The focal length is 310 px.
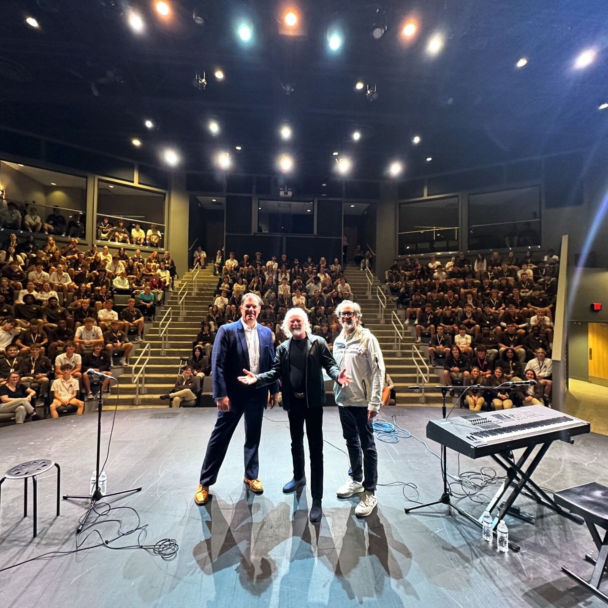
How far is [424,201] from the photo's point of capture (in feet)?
43.1

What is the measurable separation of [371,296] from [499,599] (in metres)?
9.41

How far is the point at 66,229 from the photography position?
423 inches

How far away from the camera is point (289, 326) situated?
247cm

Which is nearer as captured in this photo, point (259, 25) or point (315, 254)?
point (259, 25)

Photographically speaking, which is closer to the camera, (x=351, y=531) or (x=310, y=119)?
(x=351, y=531)

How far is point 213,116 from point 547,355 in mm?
9869

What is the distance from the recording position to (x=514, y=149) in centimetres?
1063

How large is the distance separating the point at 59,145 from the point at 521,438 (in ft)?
47.4

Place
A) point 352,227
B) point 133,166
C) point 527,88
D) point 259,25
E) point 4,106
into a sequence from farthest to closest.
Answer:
point 352,227 → point 133,166 → point 4,106 → point 527,88 → point 259,25

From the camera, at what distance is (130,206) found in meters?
12.9

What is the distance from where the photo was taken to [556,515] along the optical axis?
2459 millimetres

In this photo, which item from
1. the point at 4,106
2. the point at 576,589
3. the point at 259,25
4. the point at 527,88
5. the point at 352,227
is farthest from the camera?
the point at 352,227

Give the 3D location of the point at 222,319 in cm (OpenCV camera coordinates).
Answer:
(-206, 39, 790)

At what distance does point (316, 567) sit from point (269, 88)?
8.98 metres

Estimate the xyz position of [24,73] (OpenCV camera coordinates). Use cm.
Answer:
(-647, -533, 720)

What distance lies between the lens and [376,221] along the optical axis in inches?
542

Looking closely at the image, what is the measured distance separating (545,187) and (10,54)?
15.3m

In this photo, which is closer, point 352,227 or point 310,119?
point 310,119

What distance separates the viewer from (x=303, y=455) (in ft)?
9.05

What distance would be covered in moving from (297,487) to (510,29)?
8.22 meters

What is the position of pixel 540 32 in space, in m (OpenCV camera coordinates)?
(4.36, -5.01, 5.74)

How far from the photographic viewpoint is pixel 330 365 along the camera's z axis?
251 cm
